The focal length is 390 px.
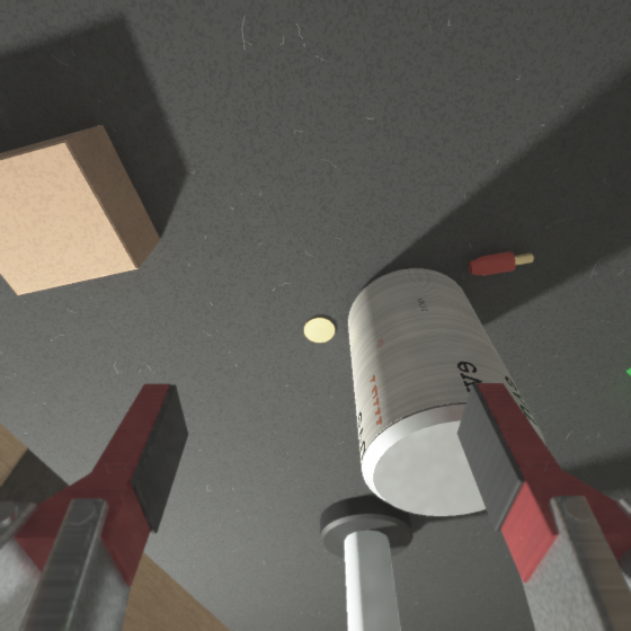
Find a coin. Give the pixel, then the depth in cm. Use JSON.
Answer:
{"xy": [319, 329], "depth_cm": 25.4}

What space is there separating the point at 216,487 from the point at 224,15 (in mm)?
351

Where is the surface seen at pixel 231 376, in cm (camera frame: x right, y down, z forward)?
(-6.0, 4.4, 28.2)

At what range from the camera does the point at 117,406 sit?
0.302 meters

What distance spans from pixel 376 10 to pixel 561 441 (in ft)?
1.074

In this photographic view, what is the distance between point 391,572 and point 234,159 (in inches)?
14.00

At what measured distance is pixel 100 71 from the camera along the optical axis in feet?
0.573

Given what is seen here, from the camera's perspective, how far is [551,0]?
0.159m

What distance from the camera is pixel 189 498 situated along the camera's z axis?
0.376 meters

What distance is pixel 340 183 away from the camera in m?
0.202

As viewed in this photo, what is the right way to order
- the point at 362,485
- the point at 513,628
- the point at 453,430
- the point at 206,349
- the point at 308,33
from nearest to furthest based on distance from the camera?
the point at 453,430, the point at 308,33, the point at 206,349, the point at 362,485, the point at 513,628

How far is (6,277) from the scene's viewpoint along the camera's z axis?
197mm

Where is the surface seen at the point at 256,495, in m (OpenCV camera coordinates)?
(-0.056, 0.169, 0.372)

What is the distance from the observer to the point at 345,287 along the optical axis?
23.8cm

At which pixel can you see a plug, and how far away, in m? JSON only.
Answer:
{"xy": [498, 263], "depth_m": 0.216}

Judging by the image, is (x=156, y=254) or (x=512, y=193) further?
(x=156, y=254)

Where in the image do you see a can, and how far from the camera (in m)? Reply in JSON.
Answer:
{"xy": [419, 389], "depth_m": 0.153}

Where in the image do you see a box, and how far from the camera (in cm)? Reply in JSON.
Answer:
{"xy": [69, 213], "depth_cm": 17.7}

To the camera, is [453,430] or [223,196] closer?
[453,430]

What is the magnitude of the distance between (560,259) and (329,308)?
13.6 cm

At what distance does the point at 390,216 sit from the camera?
21.2cm
